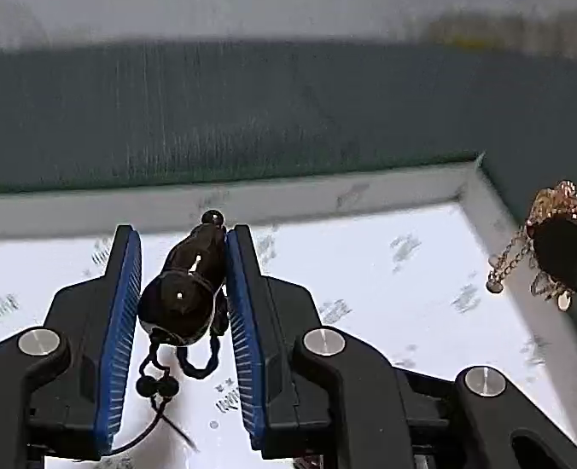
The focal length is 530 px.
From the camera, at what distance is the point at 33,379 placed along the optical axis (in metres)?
0.072

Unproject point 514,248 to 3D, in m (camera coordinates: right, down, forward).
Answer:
(0.073, 0.008, 0.160)

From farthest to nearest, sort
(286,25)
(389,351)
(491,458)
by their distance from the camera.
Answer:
(286,25) > (389,351) > (491,458)

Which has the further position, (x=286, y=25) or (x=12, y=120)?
(x=286, y=25)

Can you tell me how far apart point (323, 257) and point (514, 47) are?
0.390m

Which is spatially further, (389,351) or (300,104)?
(300,104)

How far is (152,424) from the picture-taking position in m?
0.192

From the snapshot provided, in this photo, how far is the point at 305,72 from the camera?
0.391 meters

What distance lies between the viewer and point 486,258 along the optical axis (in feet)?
0.908

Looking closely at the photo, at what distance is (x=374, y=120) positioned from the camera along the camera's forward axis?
362 millimetres

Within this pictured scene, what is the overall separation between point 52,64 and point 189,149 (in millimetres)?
140

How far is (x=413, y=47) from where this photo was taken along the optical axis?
0.448m

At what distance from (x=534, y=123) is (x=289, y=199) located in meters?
0.254

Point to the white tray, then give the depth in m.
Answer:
(398,193), 0.280 m

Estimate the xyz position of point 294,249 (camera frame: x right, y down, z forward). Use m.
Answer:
(0.003, 0.007, 0.260)

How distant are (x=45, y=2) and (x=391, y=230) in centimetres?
31.6

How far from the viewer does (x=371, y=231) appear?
27.6 cm

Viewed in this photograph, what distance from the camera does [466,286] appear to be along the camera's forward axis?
10.36 inches
